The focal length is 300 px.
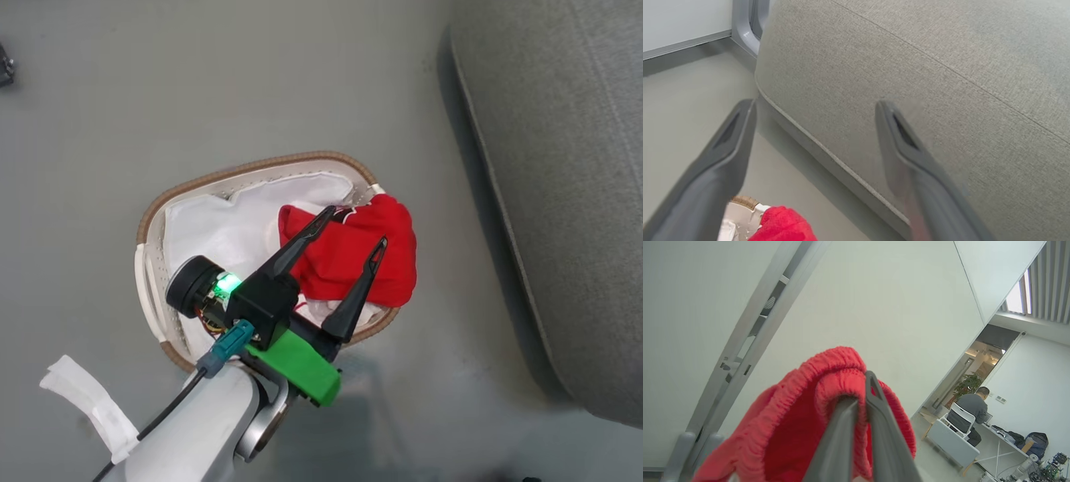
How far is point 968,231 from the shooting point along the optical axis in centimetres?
7.3

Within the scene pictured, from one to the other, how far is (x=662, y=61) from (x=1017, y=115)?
73.1 cm

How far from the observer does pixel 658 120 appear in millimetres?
539

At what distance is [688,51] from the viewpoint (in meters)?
0.709

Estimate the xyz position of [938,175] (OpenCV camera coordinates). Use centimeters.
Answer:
(2.2, 1.5, 8.7)

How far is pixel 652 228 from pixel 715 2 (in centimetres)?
69.1

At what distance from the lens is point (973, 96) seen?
353 mm

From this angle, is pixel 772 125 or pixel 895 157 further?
pixel 772 125

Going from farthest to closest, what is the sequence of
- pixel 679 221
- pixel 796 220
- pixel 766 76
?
1. pixel 766 76
2. pixel 796 220
3. pixel 679 221

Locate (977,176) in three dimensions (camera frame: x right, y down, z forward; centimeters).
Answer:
(13.6, 6.4, 36.0)

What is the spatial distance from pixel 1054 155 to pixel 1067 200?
0.048 meters

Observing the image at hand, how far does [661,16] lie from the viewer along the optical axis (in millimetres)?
537

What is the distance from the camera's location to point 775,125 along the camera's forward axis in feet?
2.082

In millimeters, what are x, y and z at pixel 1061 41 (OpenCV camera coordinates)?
(277, -108, 437)

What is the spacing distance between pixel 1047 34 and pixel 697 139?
0.603 metres

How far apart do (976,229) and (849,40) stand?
0.352 metres

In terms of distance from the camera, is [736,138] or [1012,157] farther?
[1012,157]

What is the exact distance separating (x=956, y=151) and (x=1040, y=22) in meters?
0.256

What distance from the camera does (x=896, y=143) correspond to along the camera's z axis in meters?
0.098

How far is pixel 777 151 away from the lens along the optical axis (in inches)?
23.37

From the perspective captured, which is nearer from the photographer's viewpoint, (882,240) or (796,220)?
(796,220)

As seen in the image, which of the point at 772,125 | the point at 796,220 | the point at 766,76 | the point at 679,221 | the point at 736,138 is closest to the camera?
the point at 679,221

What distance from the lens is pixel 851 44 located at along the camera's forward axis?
1.302 feet
